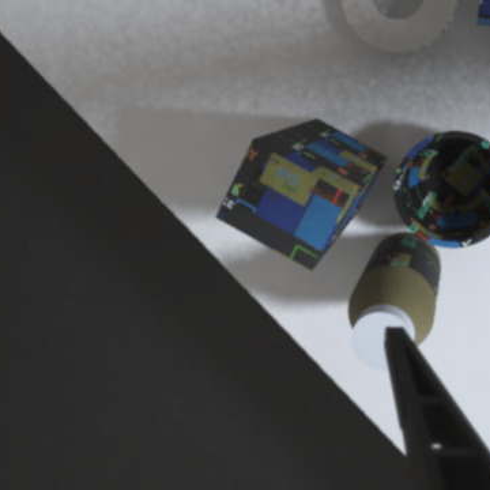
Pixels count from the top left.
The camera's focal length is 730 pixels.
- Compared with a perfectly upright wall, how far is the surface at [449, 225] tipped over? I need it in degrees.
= 12
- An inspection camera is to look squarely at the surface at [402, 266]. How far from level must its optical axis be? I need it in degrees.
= 0
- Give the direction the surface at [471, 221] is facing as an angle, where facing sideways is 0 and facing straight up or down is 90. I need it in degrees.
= 12
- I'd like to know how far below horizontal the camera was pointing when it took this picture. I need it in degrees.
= 69
